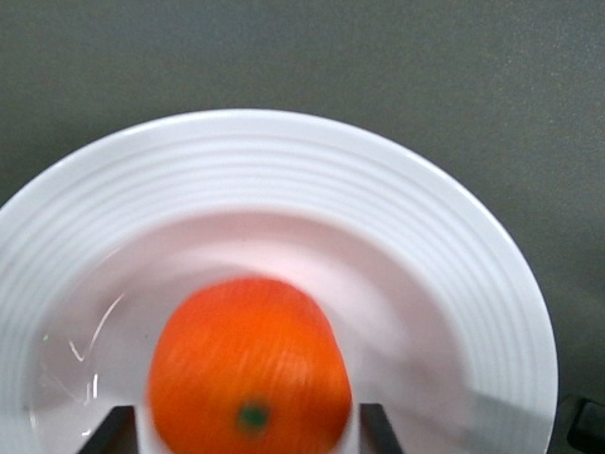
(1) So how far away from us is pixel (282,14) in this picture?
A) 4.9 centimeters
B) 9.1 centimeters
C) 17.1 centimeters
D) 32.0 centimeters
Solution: C
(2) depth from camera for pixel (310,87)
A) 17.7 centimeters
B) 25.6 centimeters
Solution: A
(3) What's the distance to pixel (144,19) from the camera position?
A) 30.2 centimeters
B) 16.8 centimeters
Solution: B
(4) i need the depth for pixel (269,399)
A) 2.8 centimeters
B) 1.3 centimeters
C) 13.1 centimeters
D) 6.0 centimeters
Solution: C
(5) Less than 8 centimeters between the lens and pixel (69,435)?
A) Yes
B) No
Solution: B
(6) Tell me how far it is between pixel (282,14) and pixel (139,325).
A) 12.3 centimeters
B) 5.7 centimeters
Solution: A
